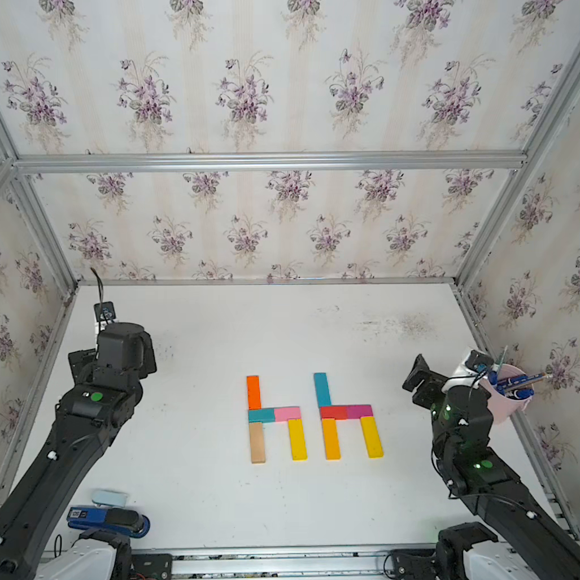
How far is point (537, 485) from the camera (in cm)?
86.0
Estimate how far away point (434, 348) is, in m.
1.095
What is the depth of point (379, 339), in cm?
110.6
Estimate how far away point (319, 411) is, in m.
0.960
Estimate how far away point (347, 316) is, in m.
1.149
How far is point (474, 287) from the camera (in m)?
1.235
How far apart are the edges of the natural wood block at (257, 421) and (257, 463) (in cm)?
9.2
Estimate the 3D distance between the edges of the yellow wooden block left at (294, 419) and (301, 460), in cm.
8.8
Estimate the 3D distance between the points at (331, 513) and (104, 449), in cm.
49.7
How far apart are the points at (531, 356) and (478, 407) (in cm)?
55.8
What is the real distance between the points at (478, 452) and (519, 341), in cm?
54.6
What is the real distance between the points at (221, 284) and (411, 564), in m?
0.840
